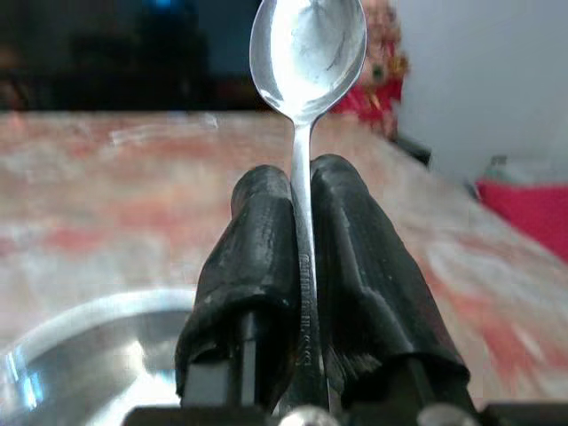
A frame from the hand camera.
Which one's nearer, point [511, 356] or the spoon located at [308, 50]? spoon located at [308, 50]
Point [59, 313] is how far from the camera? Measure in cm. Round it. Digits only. 24
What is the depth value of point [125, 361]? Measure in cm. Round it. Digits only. 19
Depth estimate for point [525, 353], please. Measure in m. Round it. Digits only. 0.24
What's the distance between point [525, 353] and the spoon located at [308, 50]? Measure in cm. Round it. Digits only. 25
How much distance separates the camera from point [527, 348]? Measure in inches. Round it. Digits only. 10
